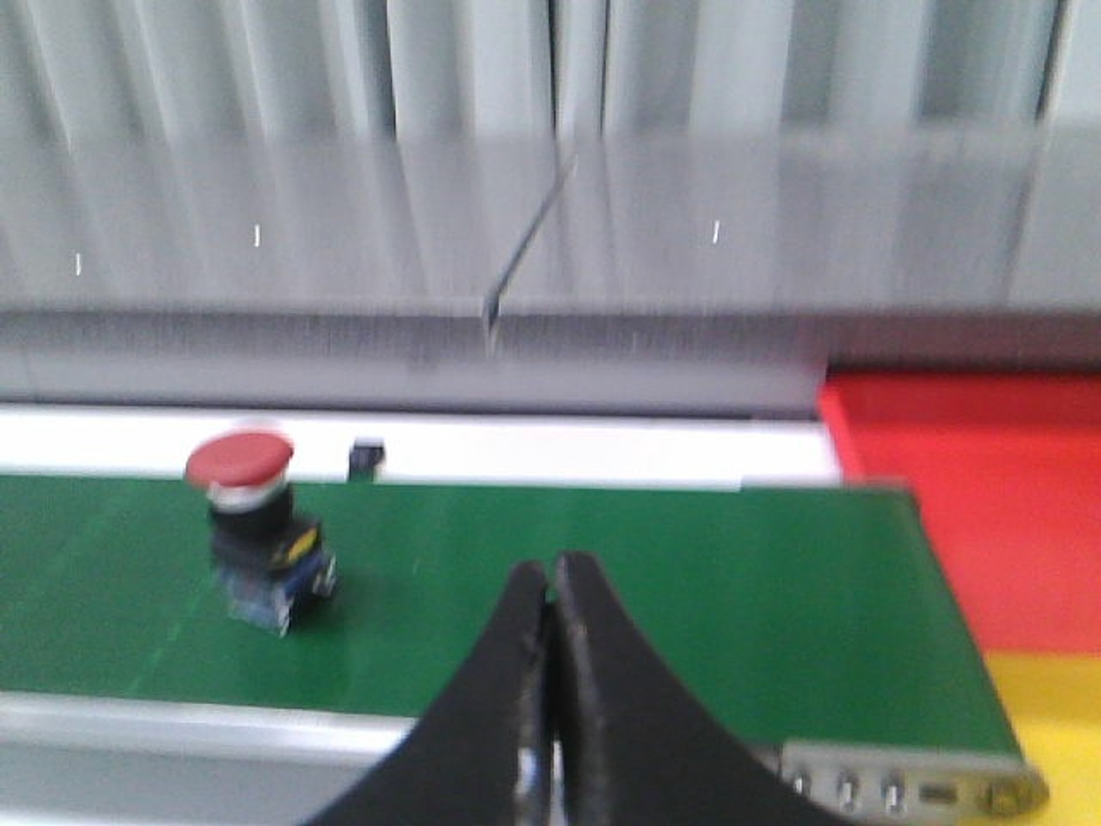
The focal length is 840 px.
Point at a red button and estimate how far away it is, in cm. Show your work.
Location: (250, 456)
Opposite edges: (189, 460), (289, 457)
Apparent span = √((289 - 189)² + (460 - 457)²) = 100 px
Physical span ≈ 3.5 cm
Depth = focal length × physical span / apparent span = 840 × 3.5 / 100 = 29.4 cm
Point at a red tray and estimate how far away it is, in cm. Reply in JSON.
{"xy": [995, 455], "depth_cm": 53.7}
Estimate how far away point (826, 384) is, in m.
0.565
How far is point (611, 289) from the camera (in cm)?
57.3
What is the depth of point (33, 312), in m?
0.608
